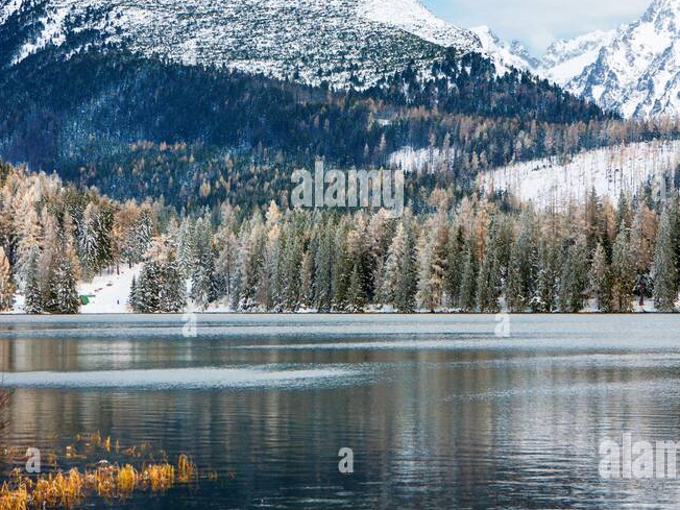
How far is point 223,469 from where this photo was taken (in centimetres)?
4197

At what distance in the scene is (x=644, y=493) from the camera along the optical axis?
37.0 meters

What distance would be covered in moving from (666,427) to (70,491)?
90.6ft

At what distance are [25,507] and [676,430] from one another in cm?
2929

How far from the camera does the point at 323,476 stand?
4063 cm

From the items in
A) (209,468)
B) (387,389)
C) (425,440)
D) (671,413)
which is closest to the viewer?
(209,468)

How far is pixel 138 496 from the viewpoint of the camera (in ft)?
119

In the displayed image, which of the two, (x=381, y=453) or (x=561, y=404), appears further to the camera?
(x=561, y=404)

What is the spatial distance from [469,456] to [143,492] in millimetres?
13413

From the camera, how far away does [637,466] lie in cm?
4229

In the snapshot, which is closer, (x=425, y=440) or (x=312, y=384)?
(x=425, y=440)

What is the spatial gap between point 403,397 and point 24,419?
21.0m

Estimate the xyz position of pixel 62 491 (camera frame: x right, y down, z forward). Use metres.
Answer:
(-8.10, 6.90, 36.27)

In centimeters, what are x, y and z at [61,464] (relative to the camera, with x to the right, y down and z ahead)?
(-948, 712, 4225)

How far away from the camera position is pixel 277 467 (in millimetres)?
42549

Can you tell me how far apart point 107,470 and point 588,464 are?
16458mm

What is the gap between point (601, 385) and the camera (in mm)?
74766

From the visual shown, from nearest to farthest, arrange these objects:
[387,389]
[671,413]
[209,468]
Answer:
[209,468] < [671,413] < [387,389]

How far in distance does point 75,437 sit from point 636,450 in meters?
21.9

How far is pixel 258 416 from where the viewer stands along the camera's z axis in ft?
192

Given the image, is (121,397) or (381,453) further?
(121,397)

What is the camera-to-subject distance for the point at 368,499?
3625 cm

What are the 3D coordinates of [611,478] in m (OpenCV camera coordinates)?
(8.78, 7.21, 40.08)
